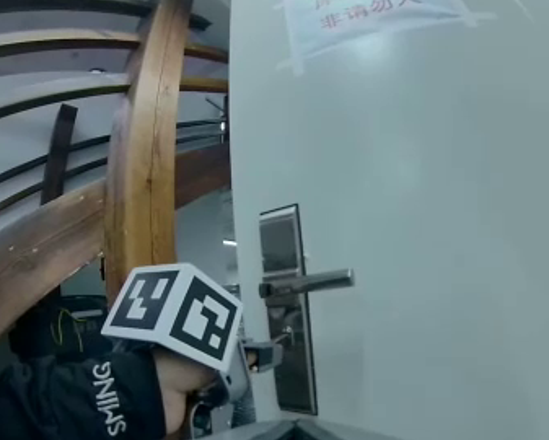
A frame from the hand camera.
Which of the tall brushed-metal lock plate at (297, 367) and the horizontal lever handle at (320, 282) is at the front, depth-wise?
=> The horizontal lever handle
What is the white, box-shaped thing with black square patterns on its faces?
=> A marker cube used for tracking
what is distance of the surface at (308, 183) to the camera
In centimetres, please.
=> About 37.8 centimetres
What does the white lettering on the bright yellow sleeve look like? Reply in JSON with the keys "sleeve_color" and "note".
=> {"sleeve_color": "black or very dark", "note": "The sleeve is not bright yellow; it is dark, with white capital letters running along it."}
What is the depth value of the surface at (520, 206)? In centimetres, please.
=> About 22.2 centimetres
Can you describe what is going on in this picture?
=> A person in a dark sleeve with white lettering is holding a gripper device up to a pale door with a metal lever handle. A white cube with black square markers sits above the hand, and a notice is taped near the top of the door. Curved wooden beams fill the left side of the scene.
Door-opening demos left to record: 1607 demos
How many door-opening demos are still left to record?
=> 1607 demos
